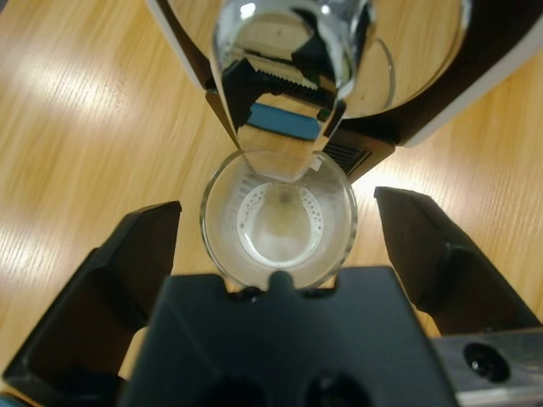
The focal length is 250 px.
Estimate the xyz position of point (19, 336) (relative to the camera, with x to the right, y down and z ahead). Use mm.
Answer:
(-228, 103, 214)

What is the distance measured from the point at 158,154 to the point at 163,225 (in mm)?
150

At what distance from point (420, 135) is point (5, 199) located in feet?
1.093

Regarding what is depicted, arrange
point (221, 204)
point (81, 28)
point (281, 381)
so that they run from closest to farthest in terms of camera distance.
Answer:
1. point (281, 381)
2. point (221, 204)
3. point (81, 28)

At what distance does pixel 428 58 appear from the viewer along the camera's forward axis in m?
0.055

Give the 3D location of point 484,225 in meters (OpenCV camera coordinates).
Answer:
(0.178, 0.005, 0.215)

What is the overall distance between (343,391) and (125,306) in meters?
0.071

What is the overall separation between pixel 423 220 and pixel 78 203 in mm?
267

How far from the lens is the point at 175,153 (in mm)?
227

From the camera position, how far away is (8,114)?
0.233 m

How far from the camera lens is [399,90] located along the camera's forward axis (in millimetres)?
64

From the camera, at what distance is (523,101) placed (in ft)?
0.737

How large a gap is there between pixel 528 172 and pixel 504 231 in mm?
59

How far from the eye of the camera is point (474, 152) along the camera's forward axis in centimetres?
22.2

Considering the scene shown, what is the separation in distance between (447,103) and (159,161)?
218 millimetres

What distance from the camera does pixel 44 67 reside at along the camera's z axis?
0.237 meters

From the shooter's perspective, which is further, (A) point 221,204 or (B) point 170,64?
(B) point 170,64

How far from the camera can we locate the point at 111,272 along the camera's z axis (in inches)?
2.84

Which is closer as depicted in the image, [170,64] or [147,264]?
[147,264]

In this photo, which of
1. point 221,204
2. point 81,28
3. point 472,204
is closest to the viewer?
point 221,204

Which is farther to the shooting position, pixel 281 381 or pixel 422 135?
pixel 422 135

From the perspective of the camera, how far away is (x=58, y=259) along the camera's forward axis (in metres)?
0.220

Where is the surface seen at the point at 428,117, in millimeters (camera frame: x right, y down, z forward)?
(51, -34, 84)
